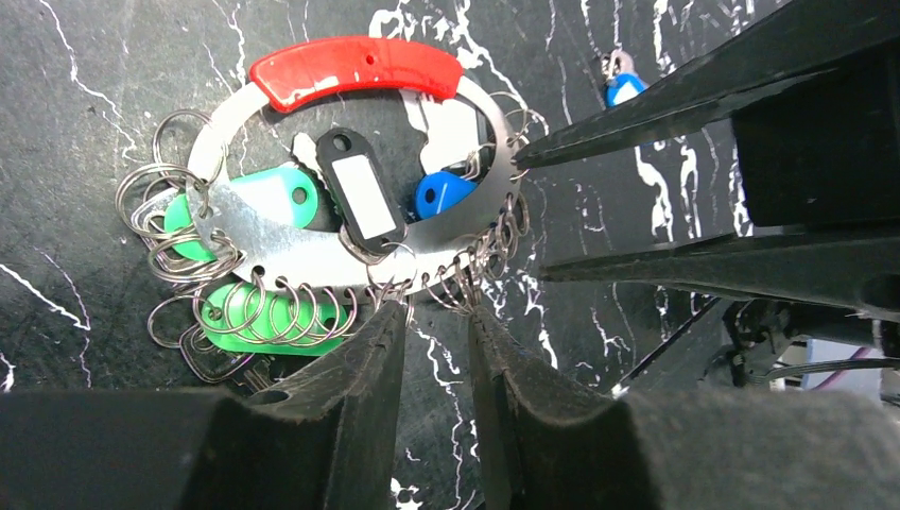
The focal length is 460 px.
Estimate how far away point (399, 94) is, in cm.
18.0
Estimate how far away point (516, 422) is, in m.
0.06
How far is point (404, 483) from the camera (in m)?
0.19
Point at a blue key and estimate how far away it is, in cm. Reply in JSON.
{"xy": [442, 188], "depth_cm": 18.0}
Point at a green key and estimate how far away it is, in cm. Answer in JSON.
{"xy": [276, 190], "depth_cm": 15.2}
